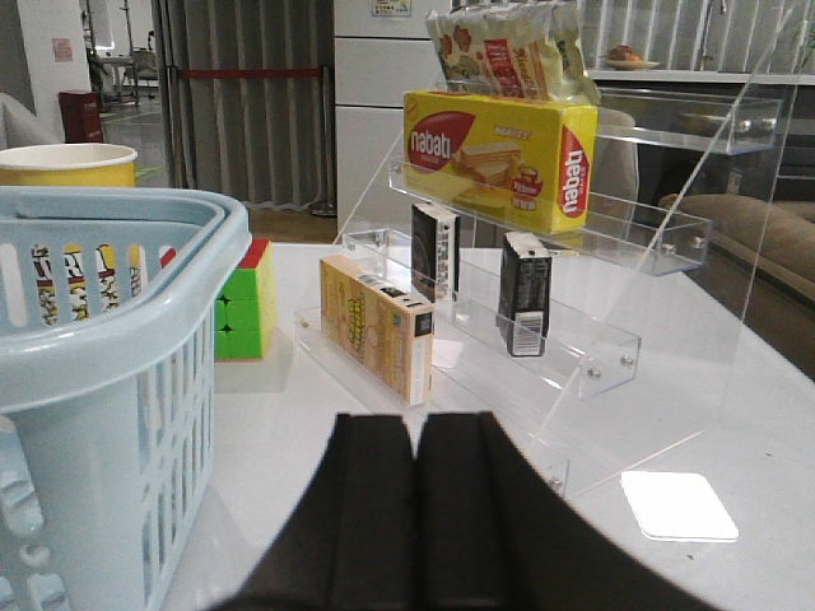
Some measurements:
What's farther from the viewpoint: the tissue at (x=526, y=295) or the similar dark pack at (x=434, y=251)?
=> The similar dark pack is more distant.
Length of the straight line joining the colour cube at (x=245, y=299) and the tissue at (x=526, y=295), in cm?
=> Roughly 26.1 cm.
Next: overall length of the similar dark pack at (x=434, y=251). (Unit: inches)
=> Looks like 3.1 in.
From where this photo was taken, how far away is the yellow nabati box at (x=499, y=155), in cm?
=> It's roughly 48.6 cm from the lens.
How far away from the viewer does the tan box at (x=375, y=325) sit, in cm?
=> The camera is 51.5 cm from the tan box at (x=375, y=325).
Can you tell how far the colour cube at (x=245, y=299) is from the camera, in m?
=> Maybe 0.552 m.
